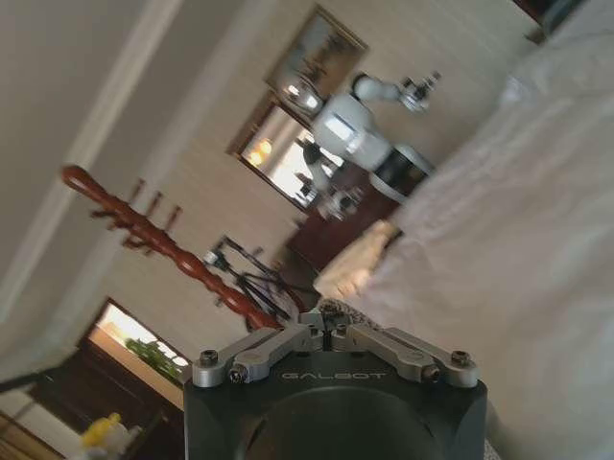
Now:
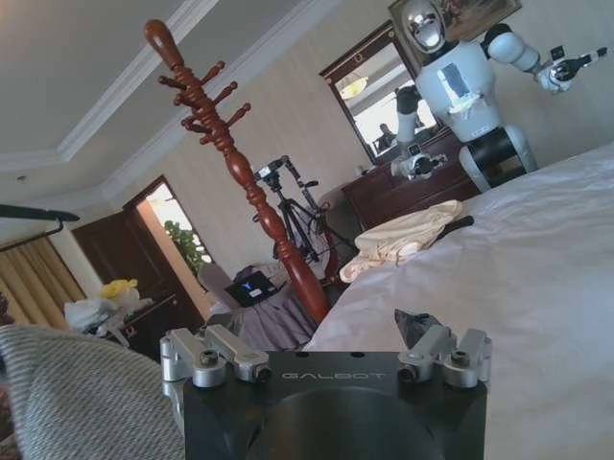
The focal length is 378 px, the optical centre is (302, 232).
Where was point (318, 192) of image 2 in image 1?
[265, 256]
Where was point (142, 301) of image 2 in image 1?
[131, 432]
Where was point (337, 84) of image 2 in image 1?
[243, 154]
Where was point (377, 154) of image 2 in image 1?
[305, 203]
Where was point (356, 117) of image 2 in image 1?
[272, 177]
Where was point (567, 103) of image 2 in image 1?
[435, 112]
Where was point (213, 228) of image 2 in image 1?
[178, 329]
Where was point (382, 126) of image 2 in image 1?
[299, 175]
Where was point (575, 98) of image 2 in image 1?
[439, 105]
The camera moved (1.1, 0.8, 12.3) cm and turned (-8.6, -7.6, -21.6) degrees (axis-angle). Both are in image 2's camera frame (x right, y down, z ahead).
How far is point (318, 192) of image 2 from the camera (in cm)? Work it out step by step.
Same point in image 1: (265, 256)
Lens distortion: small
Without the rotation = (265, 256) rotated by (8.6, 7.6, 21.6) degrees = (319, 194)
Disparity in y = 194 - 192 = 2 px, too small to triangulate
Depth by eye: about 386.3 cm
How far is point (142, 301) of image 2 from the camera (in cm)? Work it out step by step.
Same point in image 1: (131, 432)
Lens distortion: small
Without the rotation = (131, 432) rotated by (8.6, 7.6, 21.6) degrees = (150, 298)
Disparity in x = 150 - 142 = 8 px, too small to triangulate
Depth by eye: about 347.7 cm
